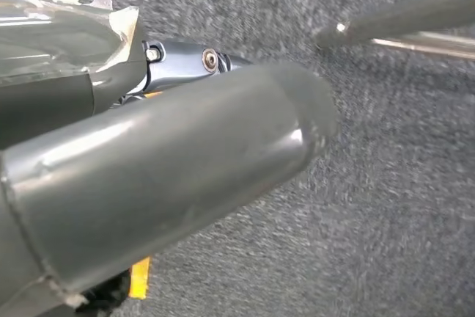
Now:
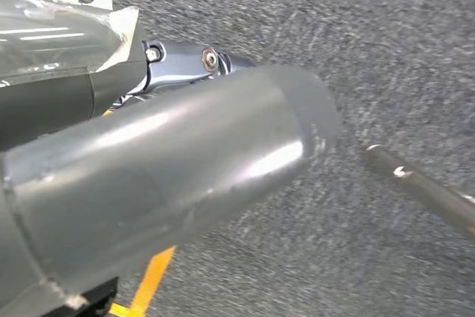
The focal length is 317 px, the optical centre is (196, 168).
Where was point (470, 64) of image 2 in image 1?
out of view
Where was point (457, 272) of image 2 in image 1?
[450, 150]
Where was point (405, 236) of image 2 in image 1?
[385, 124]
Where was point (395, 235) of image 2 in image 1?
[375, 126]
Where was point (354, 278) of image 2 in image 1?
[347, 186]
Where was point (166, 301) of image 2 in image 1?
[164, 265]
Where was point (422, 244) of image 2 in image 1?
[405, 128]
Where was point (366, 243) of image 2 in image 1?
[347, 144]
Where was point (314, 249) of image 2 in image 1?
hidden
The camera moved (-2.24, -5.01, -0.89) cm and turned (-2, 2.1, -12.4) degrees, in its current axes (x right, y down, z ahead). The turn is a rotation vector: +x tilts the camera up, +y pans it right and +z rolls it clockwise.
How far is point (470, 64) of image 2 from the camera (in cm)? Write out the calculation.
In image 1: out of view, so can't triangulate
Depth: about 15.0 cm
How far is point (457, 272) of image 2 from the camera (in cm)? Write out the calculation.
In image 1: (450, 150)
Lens distortion: small
Without the rotation = (450, 150) rotated by (2, -2.1, 12.4) degrees = (431, 192)
Shift in y = 192 - 272 = -80 px
Pixels from centre = 192 - 168 = 24 px
Depth = (focal length * move down - pixels from centre * move ahead) / shift = (317 * (-5.01) - 24 * (-0.89)) / (-80) = (-1588.17 - (-21.36)) / (-80) = -1566.81 / (-80) = 19.6 cm
